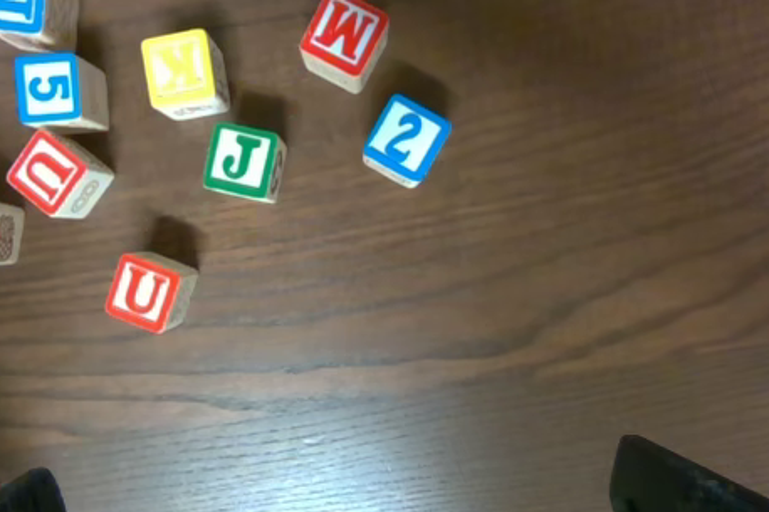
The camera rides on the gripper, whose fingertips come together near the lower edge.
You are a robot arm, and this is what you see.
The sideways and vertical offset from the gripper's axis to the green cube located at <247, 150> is 0.033 meters left and 0.031 meters up.
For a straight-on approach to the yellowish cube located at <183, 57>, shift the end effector 0.061 meters left and 0.069 meters up.
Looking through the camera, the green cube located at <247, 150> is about 0.244 meters away.
